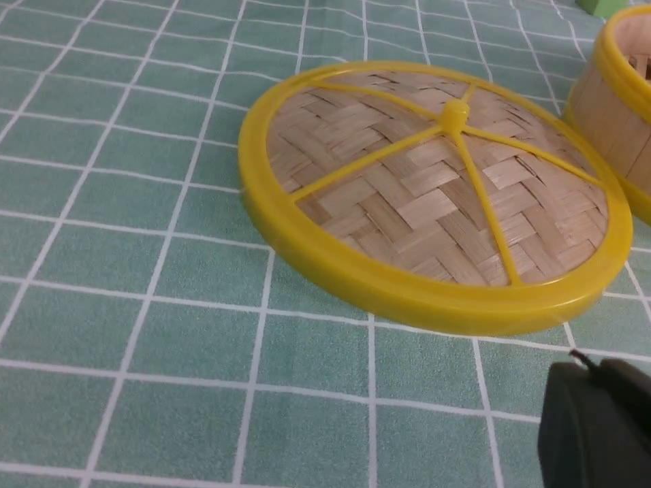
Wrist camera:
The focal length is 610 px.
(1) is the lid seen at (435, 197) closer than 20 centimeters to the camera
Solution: no
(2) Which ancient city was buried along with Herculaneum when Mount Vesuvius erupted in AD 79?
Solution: Pompeii was buried in that eruption.
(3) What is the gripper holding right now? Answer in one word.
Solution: Nothing
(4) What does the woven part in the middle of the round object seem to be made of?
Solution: It seems to be made of flat strips of bamboo or a similar wood-like material.
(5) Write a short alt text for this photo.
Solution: A round woven lid with a yellow rim lies on a green checked cloth, beside part of a matching container.
